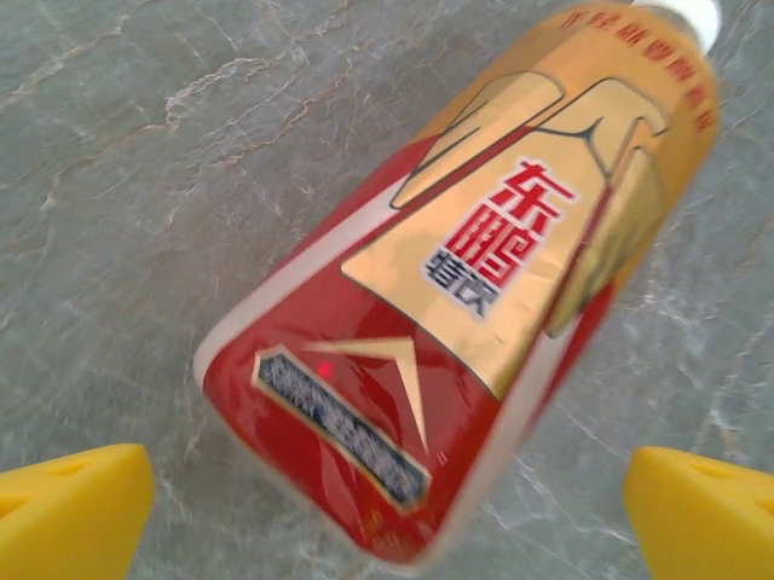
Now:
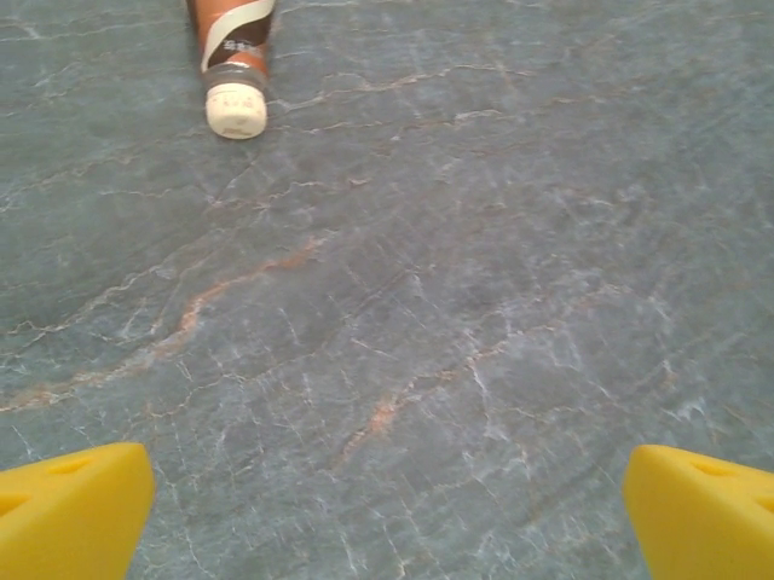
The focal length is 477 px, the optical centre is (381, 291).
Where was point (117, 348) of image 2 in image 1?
out of view
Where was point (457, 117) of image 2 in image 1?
[169, 105]
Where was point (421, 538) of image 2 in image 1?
out of view
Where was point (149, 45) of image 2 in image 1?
out of view
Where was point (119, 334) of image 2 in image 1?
out of view
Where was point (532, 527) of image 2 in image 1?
out of view
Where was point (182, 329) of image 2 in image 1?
out of view
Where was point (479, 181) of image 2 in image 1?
[246, 217]
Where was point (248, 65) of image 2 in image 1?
out of view
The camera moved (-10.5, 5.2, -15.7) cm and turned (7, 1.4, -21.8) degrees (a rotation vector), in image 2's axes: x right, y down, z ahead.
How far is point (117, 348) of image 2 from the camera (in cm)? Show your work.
Same point in image 1: out of view, so can't triangulate
Depth by eye ≈ 23.2 cm
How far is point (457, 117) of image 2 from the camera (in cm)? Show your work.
Same point in image 1: (169, 105)
Lens distortion: small
With the camera's turn undone = (169, 105) rotated by (-7, -1.4, 21.8) degrees = (236, 103)
Disparity in x = 236 - 457 = -221 px
Pixels from centre = 236 - 381 = -145 px
Depth = (focal length · move right - pixels from centre · move ahead) / disparity = (477 · (-10.5) - (-145) · (-15.7)) / (-221) = (-5008.5 - 2276.5) / (-221) = -7285 / (-221) = 33.0 cm
